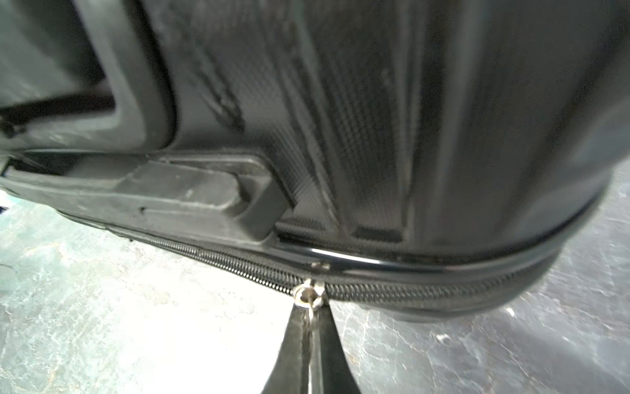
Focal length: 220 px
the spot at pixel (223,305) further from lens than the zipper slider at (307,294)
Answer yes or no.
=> Yes
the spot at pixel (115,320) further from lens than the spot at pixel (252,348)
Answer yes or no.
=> Yes
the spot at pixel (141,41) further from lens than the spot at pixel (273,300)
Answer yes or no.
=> No
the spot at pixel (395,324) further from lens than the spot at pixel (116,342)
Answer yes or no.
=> No
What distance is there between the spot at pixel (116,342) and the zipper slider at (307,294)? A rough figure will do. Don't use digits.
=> Twenty-four centimetres
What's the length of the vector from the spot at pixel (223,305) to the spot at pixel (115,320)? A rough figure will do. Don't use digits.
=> Thirteen centimetres
